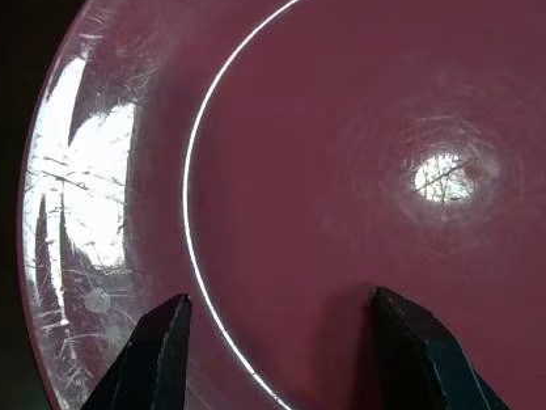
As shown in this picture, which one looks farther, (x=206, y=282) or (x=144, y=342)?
(x=206, y=282)

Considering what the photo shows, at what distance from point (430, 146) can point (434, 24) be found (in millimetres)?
33

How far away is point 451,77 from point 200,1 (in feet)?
0.201

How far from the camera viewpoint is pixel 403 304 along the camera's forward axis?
9.6cm

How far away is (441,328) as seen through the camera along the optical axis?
8.7 cm

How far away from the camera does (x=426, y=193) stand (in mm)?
119

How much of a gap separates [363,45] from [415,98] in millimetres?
18

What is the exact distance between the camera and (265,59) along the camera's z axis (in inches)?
5.09

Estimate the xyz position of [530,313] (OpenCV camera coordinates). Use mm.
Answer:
(53, 23, 112)

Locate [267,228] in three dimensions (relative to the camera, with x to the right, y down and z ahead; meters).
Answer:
(-0.001, 0.005, 0.114)

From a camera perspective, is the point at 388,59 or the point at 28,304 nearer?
the point at 28,304

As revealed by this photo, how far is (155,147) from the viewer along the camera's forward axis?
118 mm

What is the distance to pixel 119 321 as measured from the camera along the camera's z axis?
0.328 ft

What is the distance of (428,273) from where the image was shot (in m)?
0.114

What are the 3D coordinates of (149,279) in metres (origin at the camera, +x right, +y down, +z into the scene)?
(-0.025, 0.015, 0.107)

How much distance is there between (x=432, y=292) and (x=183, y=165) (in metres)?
0.060

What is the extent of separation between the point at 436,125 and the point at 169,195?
0.062 metres

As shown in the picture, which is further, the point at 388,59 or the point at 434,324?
the point at 388,59

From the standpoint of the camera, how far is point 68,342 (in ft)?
0.306

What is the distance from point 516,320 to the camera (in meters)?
0.112

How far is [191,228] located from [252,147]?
0.023 meters
